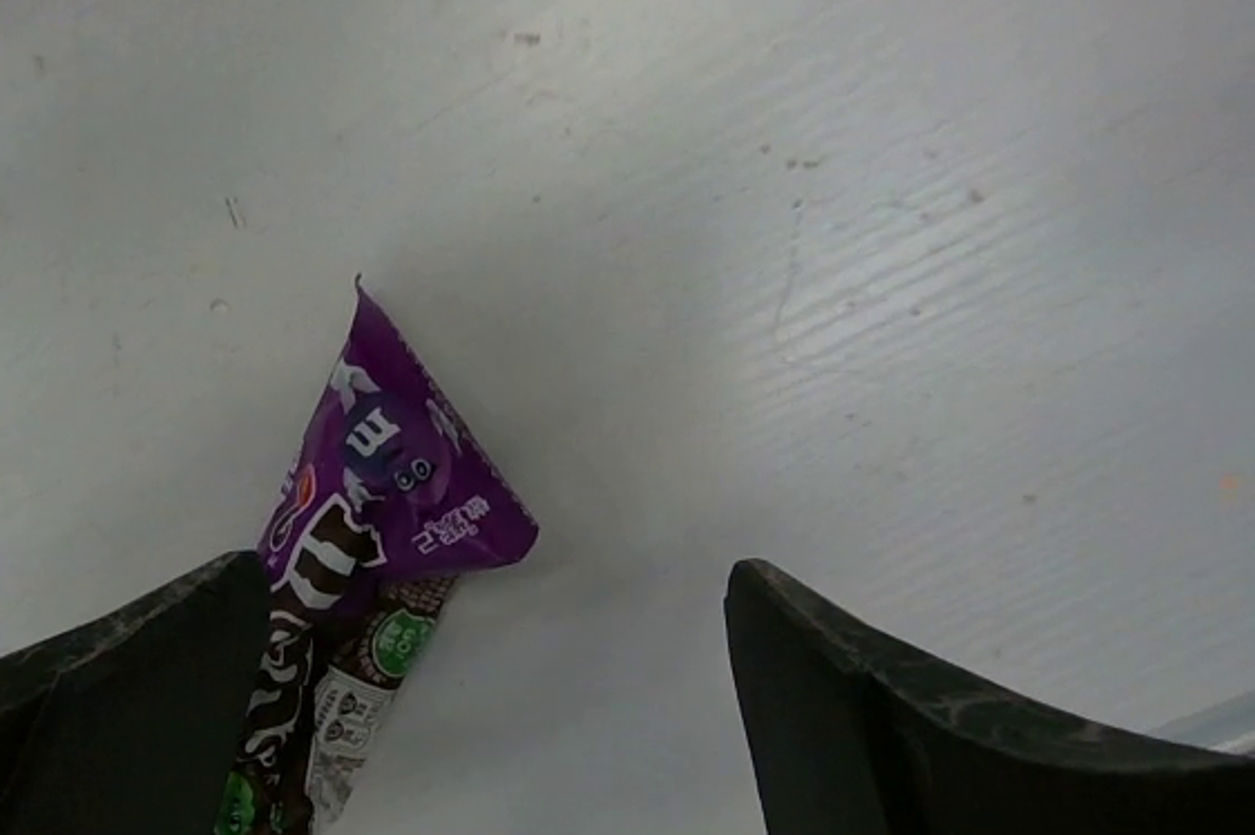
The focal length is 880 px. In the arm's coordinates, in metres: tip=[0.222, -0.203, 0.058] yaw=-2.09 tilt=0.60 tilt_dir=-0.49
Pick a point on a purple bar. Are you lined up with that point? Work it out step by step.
Purple bar: at (374, 528)
Spot straight below the gripper: (495, 559)
Error right in the picture ≈ -0.024 m
Error up in the picture ≈ 0.001 m
Picture right, in the arm's axes = (cos(yaw), sin(yaw)) = (cos(-2.09), sin(-2.09)) = (-0.496, -0.868)
Picture up, in the arm's axes = (-sin(yaw), cos(yaw)) = (0.868, -0.496)
Move = error right × picture right + error up × picture up = -0.024 × (-0.496, -0.868) + 0.001 × (0.868, -0.496) = (0.013, 0.020) m
Target = tip + move = (0.222, -0.203) + (0.013, 0.020) = (0.235, -0.183) m
Length of the move = √(0.013² + 0.020²) = 0.024 m
Lined up (within 0.02 m)? 0.024 ≥ 0.02, so no
